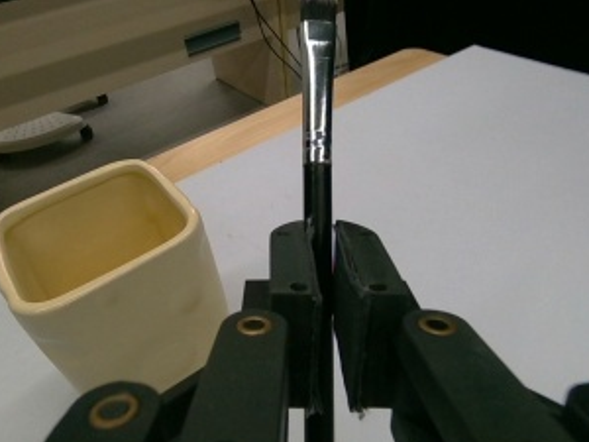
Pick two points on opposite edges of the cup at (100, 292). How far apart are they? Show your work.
Physical span ≈ 7.7 cm
Edges: (22, 327), (209, 245)
Apparent span = √((209 − 22)² + (327 − 245)²) = 204 px
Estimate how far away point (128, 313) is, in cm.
17.3
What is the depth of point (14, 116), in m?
1.189
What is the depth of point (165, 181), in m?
0.205
